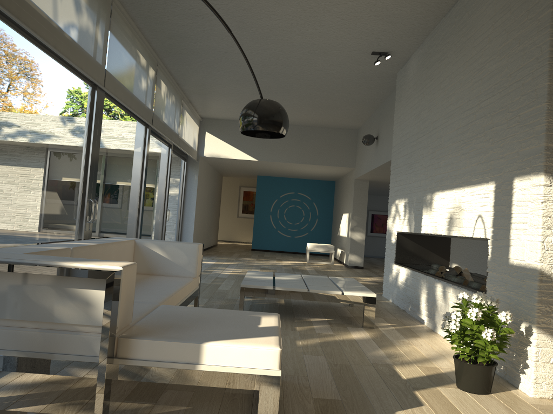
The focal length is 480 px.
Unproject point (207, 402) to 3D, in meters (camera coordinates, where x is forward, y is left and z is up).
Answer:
(2.29, 0.33, -0.97)

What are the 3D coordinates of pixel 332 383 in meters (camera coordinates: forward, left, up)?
(2.72, -0.32, -1.03)

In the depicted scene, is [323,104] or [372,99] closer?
[372,99]

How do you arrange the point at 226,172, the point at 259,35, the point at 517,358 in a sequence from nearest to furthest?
the point at 517,358 < the point at 259,35 < the point at 226,172

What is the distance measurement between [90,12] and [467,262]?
24.4ft

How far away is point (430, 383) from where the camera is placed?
9.35 ft

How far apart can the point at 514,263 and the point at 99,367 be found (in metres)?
2.49

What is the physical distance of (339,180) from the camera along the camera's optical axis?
12961 millimetres

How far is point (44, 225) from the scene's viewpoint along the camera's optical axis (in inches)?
153

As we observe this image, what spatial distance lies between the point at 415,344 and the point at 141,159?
433 centimetres

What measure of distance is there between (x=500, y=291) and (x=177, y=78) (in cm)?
598

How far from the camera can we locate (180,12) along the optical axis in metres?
5.14

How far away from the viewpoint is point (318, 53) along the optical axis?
19.8 ft

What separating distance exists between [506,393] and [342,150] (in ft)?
26.6

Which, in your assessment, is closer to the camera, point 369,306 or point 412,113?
point 369,306

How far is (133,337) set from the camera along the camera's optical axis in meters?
1.98

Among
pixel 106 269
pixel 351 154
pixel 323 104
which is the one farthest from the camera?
pixel 351 154

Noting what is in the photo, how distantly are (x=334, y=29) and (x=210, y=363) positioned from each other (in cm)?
427

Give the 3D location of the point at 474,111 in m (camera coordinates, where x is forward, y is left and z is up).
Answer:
(3.83, -1.58, 0.71)

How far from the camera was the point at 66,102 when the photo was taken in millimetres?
4116

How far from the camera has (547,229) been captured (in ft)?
9.08

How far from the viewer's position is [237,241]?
1769cm

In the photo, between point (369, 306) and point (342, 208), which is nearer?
point (369, 306)
